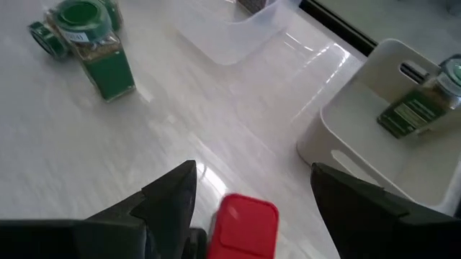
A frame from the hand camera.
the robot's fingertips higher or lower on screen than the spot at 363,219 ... Higher.
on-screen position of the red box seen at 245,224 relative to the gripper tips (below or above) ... Below.
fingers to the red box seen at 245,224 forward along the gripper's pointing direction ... 38mm.
